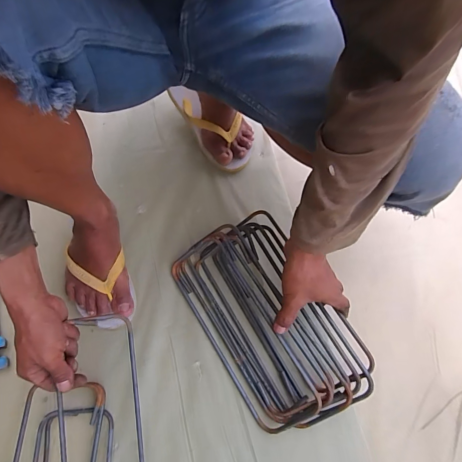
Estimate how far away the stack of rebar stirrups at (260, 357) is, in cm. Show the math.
Endpoints: (221, 225), (331, 416)
Actual span ~ 34.4 cm
Apparent span = sqrt((331 - 221)**2 + (416 - 225)**2) = 220 px
Focal length ~ 320 px
Distance = focal length * actual span / apparent span = 320 * 34.4 / 220 = 50.0 cm
